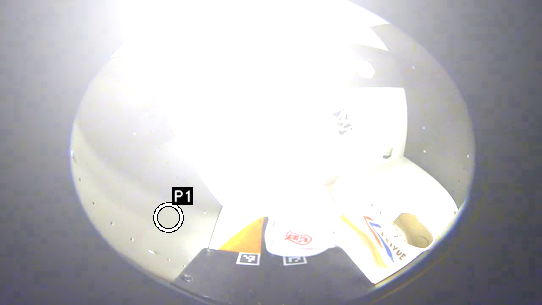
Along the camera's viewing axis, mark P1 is 4.8 in out.
